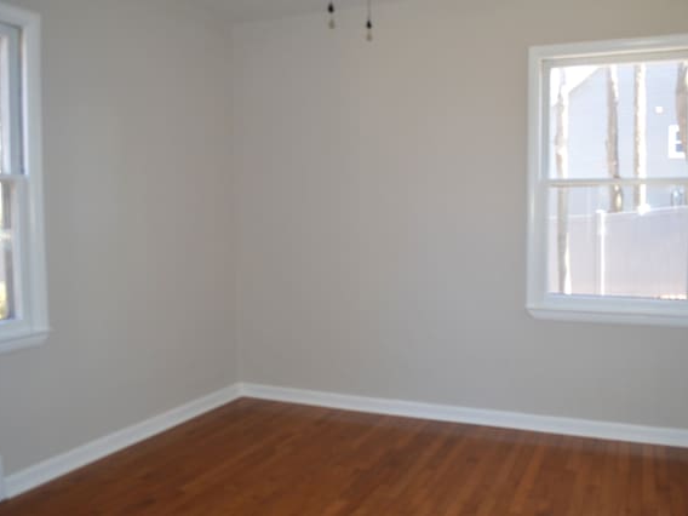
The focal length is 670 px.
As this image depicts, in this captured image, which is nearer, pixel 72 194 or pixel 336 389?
pixel 72 194

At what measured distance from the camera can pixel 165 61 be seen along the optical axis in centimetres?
412

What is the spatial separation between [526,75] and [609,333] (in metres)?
1.61

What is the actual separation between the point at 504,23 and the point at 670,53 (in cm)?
95

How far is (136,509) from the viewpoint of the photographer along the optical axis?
3013 mm

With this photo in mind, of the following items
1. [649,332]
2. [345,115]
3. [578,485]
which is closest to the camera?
[578,485]

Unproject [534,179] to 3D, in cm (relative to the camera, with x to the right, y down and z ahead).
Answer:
(114, -47, 398)

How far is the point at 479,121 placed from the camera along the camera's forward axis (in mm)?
4106

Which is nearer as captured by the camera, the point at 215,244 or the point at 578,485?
the point at 578,485

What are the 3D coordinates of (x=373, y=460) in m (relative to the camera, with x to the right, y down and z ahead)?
(0.16, 1.09, 3.59)

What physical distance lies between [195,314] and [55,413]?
4.09ft

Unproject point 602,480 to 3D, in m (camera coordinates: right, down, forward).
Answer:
(1.28, 1.10, 3.27)

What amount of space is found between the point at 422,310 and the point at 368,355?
49 cm

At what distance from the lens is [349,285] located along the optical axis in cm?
454

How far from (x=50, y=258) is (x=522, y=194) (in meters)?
2.65

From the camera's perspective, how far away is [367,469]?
3467 millimetres

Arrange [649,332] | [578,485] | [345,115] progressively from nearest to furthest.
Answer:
[578,485] < [649,332] < [345,115]

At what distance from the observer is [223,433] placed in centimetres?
408

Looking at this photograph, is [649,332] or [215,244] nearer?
[649,332]

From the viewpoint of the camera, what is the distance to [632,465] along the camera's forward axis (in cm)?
347

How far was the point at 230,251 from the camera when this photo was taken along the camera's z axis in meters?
4.81

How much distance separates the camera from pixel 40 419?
331 centimetres

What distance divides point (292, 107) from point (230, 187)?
28.3 inches
